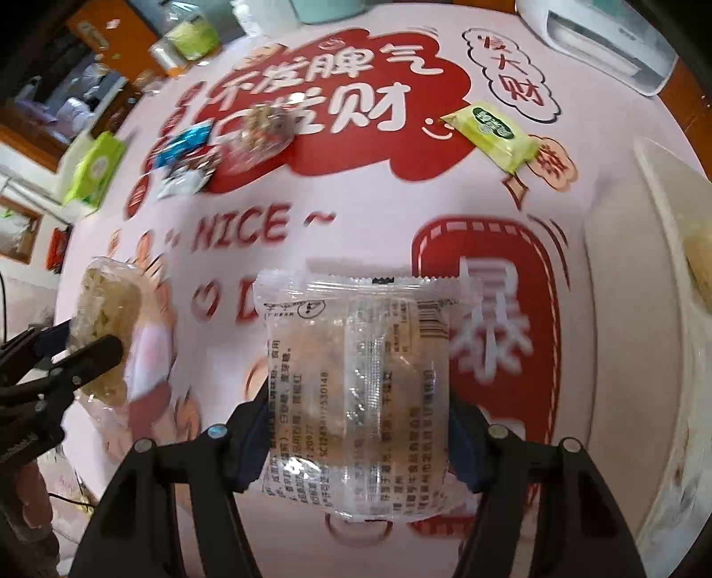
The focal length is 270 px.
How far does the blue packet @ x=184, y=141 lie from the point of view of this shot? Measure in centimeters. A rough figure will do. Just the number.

21

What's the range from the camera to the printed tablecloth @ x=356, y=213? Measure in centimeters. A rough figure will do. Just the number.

17

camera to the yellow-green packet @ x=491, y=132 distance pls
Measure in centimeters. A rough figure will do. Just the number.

14

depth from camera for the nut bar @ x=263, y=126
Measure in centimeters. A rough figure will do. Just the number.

17

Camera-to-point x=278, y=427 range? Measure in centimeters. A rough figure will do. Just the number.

10

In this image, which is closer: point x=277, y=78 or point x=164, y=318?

point x=164, y=318

